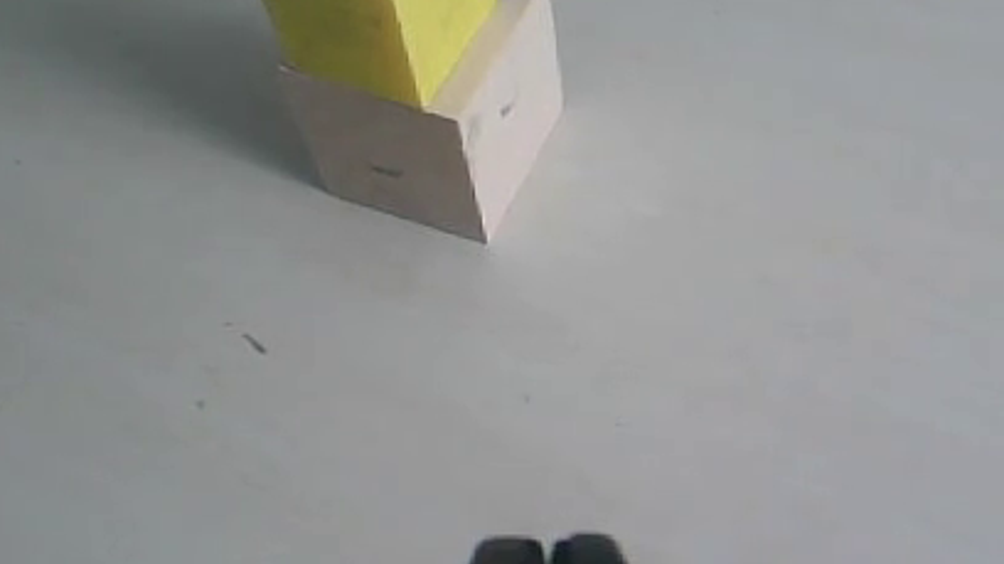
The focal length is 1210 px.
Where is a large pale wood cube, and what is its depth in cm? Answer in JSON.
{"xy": [446, 163], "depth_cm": 47.2}
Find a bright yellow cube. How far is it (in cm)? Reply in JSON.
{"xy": [385, 30], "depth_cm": 41.8}
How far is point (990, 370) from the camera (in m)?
0.45
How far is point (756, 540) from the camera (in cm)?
42.8
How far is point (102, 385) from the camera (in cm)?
49.8
